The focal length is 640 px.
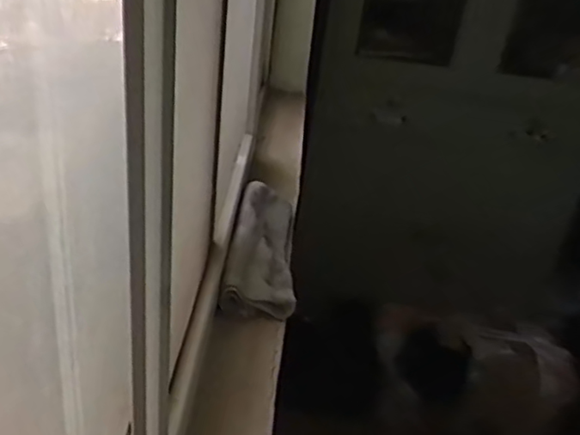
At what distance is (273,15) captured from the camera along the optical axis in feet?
6.035

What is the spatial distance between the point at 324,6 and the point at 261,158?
87.1cm

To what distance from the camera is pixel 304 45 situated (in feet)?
6.110

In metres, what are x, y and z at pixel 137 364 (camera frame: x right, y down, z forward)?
(-0.107, 0.103, 0.443)

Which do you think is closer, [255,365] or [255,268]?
[255,365]

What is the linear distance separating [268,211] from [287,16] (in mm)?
906

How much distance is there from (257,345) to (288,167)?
0.667 m

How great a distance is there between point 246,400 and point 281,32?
4.288 feet

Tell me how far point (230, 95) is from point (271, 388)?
2.126 ft

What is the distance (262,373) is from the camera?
0.829 m

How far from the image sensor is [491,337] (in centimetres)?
235.2

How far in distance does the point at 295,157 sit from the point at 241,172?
0.296 meters

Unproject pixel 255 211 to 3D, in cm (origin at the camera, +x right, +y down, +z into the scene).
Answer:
(-5.9, -1.1, 109.3)

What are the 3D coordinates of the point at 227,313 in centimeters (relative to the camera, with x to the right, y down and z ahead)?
(-8.9, 13.6, 90.1)

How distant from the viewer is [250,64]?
1.288m

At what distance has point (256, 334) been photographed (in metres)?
0.878

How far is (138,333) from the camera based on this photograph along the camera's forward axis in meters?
0.429

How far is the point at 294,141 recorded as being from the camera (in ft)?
5.116

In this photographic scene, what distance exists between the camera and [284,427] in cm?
225.8
